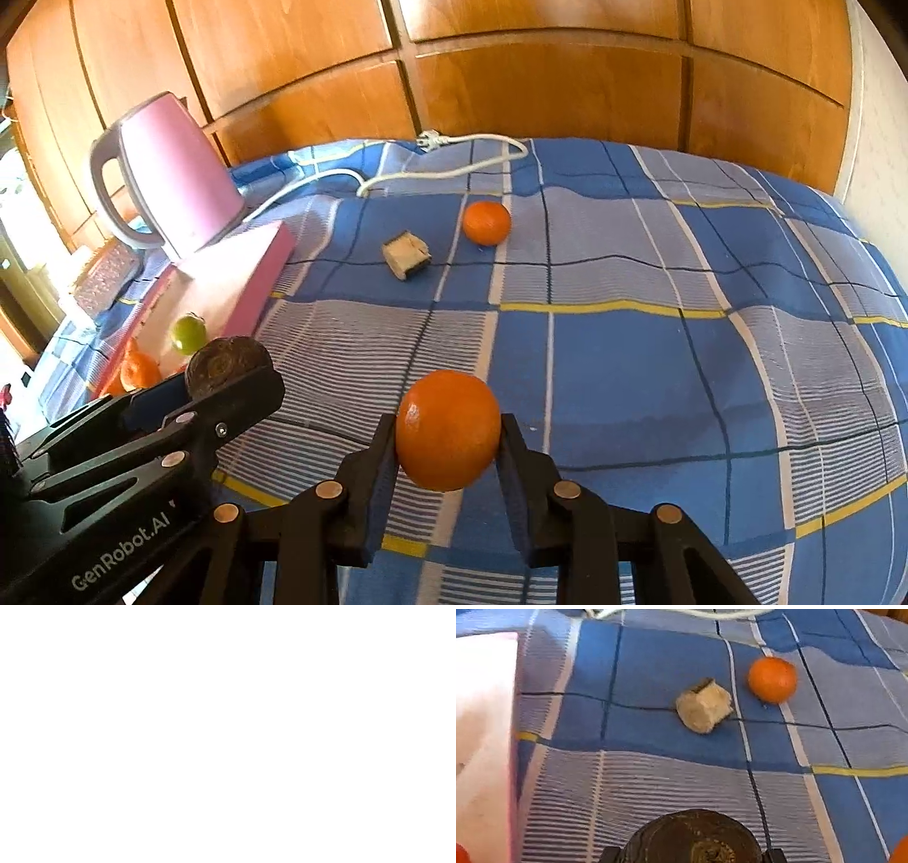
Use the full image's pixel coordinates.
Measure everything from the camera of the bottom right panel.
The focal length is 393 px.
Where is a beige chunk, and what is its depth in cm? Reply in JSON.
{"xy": [705, 706], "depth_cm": 25.5}
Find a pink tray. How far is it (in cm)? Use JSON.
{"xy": [465, 687], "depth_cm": 24.9}
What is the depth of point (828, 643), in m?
0.398
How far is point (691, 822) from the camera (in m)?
0.116
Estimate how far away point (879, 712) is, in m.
0.328
